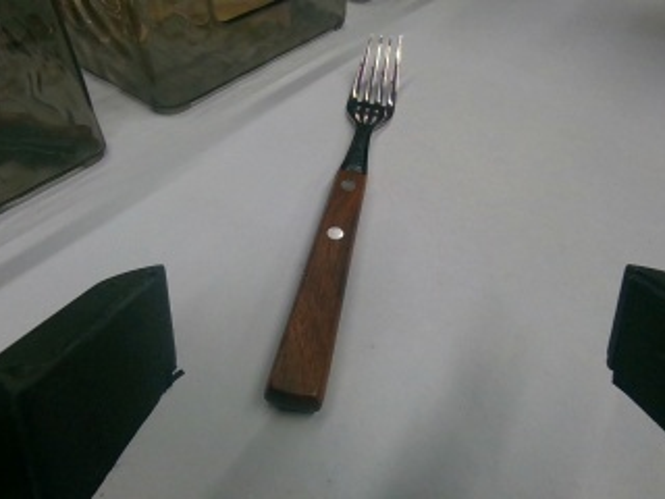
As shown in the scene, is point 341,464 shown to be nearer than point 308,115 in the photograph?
Yes

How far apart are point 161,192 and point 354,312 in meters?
0.093

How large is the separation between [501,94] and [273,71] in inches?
5.11

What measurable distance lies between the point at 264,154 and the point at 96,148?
69 millimetres

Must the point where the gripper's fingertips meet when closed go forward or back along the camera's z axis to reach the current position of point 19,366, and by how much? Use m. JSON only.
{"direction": "back", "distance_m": 0.055}

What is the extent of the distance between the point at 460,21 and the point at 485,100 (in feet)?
0.337

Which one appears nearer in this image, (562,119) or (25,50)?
(25,50)

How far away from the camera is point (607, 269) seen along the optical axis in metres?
0.173

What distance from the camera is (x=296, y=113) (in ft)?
0.742

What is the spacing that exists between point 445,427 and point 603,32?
0.333 meters

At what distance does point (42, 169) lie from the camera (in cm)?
17.5

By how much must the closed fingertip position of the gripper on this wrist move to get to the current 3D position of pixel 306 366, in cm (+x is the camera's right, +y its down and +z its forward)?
(-2.1, 2.6, 1.6)

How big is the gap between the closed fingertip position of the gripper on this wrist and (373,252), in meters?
0.058

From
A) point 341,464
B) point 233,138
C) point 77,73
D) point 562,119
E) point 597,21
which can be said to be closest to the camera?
point 341,464

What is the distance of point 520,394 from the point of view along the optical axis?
13.7 cm

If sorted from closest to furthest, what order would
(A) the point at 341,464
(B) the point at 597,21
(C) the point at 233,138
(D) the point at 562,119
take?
(A) the point at 341,464 < (C) the point at 233,138 < (D) the point at 562,119 < (B) the point at 597,21

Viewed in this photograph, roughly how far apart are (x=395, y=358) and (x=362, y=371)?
1.2 centimetres

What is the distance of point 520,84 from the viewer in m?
0.264

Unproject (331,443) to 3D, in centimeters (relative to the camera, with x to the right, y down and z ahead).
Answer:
(0.0, 5.4, 12.4)

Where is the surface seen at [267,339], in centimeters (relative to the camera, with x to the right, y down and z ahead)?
(-2.1, 2.9, 14.4)

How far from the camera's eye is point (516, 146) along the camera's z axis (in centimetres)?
22.2

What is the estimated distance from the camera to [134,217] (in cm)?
17.4

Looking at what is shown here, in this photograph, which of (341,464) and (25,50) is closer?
(341,464)

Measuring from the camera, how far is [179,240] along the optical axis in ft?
0.553

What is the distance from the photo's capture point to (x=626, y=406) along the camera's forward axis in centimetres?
13.7

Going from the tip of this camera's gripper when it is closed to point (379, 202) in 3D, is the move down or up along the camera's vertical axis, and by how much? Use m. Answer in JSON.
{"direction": "up", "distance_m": 0.027}

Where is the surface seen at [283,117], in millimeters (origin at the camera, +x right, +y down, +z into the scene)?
(-24, -65, 223)
